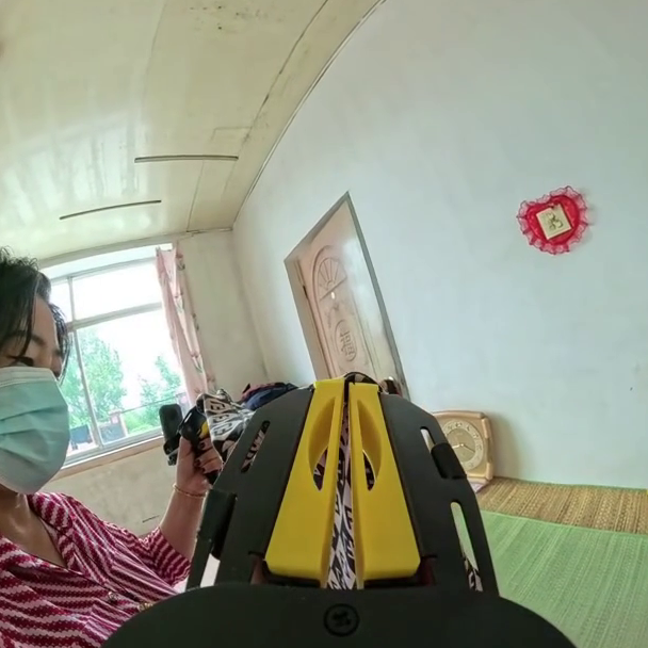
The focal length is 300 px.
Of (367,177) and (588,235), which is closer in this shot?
(588,235)

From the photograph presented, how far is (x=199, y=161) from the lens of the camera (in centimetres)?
261.6

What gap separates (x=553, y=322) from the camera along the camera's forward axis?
40.83 inches

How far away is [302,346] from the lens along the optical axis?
115.14 inches

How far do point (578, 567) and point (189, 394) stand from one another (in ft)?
11.395

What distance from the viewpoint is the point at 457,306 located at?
1.451 meters

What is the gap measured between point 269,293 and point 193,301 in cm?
97.4

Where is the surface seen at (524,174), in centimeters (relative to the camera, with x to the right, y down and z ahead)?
(82.1, -68.5, 104.7)

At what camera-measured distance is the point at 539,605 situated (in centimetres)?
44.9

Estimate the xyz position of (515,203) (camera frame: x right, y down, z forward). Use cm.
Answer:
(80.4, -56.7, 111.6)

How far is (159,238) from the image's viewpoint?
3.503 m

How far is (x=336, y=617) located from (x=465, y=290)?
1550 mm

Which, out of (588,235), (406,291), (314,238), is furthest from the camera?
(314,238)

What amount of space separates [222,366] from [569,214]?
11.288 ft

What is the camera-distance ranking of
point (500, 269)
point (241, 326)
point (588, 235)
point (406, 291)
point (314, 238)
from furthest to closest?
1. point (241, 326)
2. point (314, 238)
3. point (406, 291)
4. point (500, 269)
5. point (588, 235)

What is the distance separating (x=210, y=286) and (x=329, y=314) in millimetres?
1875

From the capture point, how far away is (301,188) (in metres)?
2.529

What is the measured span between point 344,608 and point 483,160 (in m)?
1.598

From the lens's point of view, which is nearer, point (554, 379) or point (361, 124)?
point (554, 379)

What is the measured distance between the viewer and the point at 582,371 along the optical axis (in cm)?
93.0

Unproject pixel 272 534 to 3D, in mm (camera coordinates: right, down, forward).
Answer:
(-13, 48, 57)

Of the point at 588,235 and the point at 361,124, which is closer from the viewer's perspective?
the point at 588,235

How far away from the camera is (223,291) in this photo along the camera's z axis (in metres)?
3.727
